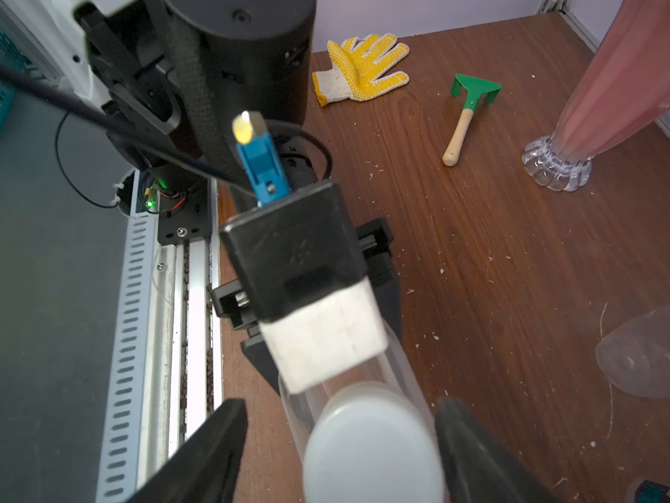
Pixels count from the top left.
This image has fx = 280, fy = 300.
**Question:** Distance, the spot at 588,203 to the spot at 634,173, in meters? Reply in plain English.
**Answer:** The distance is about 0.103 meters.

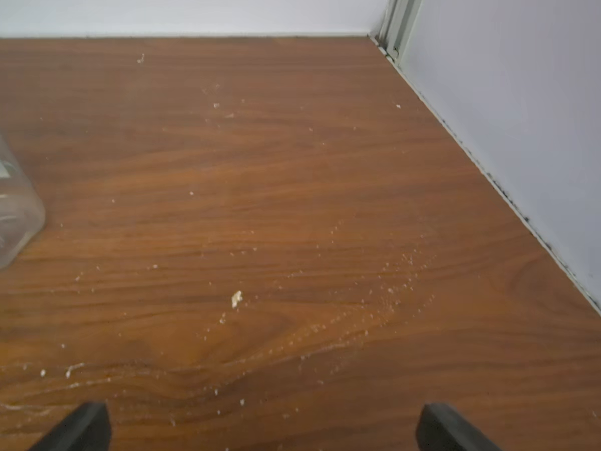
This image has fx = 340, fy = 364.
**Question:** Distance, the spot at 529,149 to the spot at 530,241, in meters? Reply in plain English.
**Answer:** The distance is about 0.114 meters.

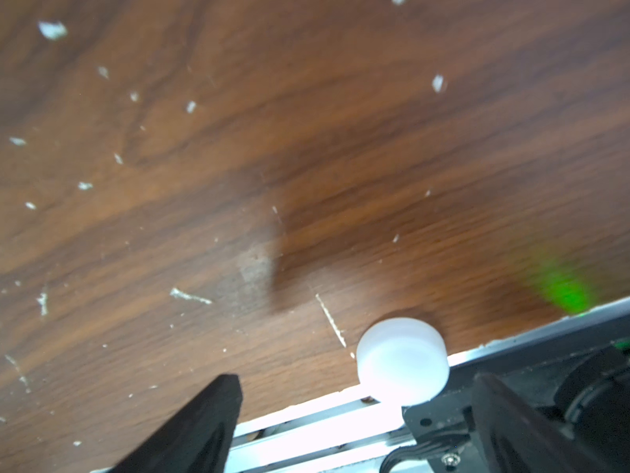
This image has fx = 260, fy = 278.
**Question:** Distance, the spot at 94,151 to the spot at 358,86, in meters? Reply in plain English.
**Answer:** The distance is about 0.096 meters.

